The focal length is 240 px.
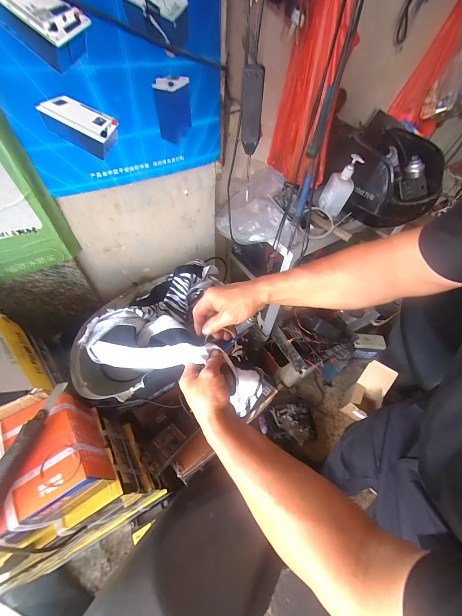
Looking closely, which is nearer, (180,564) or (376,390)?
(180,564)

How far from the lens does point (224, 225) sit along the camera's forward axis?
2.438 ft

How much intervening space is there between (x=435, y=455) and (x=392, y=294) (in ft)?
0.683

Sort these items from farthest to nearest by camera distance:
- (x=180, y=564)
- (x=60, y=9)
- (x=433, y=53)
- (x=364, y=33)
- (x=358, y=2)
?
(x=433, y=53) > (x=364, y=33) > (x=180, y=564) > (x=358, y=2) > (x=60, y=9)

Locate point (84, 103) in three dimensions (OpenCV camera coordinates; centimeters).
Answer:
(-22.6, -31.8, 40.0)

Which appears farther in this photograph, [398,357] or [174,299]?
[398,357]

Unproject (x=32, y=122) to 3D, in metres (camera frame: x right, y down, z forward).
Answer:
(-0.296, -0.277, 0.389)

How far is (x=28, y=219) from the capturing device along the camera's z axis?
0.462 metres

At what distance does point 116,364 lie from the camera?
0.487 meters

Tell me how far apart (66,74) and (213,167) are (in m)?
0.308

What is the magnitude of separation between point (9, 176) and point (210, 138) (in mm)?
377

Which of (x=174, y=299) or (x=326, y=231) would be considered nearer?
(x=174, y=299)

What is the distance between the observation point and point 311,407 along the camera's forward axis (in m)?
1.154

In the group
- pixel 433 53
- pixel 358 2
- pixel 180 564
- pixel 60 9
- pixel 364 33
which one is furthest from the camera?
pixel 433 53

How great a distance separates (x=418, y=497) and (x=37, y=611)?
1071mm

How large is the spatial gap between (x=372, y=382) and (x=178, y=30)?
1306 mm

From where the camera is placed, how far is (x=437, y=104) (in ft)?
3.059

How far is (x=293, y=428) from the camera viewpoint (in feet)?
3.474

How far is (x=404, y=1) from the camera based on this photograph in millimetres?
759

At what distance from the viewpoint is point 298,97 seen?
0.687 m

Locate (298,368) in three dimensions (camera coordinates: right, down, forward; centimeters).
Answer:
(28.4, 25.6, 96.7)

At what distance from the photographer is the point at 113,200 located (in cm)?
53.2

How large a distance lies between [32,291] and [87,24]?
46.8cm
